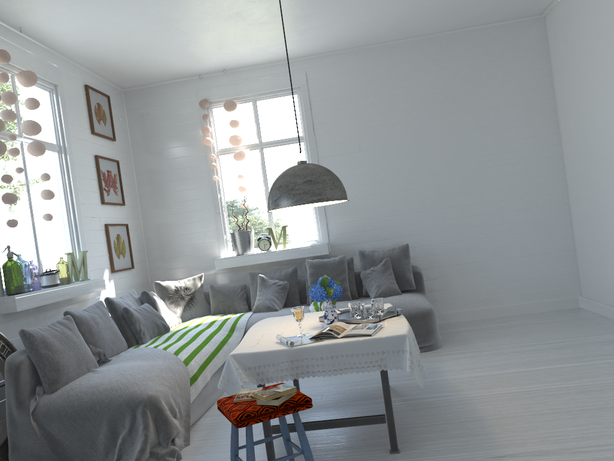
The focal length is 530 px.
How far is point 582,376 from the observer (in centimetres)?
412

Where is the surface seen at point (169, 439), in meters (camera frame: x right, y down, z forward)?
(-0.92, 1.34, 3.57)

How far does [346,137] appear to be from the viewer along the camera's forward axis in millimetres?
6948

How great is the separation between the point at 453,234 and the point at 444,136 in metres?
1.26

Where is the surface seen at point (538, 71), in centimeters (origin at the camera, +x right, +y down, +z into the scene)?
(290, -212, 666)

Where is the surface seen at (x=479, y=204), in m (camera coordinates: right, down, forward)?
(2.20, -0.45, 6.79)

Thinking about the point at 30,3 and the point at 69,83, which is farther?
the point at 69,83

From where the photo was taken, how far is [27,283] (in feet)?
43.6

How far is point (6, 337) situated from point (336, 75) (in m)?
4.83

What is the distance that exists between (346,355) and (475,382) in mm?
1666

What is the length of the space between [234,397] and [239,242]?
160 inches

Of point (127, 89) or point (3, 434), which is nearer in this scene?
point (3, 434)

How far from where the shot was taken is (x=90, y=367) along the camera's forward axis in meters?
4.23

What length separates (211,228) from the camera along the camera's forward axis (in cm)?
718

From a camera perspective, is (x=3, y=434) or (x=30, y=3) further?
(x=30, y=3)

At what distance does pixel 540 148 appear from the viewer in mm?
6688

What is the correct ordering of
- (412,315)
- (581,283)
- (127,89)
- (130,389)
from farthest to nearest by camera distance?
(127,89), (581,283), (412,315), (130,389)

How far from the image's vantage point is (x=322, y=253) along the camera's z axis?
6733mm

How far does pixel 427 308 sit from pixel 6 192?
13.4 ft

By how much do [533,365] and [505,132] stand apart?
3299mm

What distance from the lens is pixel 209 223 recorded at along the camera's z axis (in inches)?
283

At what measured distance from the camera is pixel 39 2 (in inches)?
180

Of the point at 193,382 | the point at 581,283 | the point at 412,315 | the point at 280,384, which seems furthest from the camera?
the point at 581,283
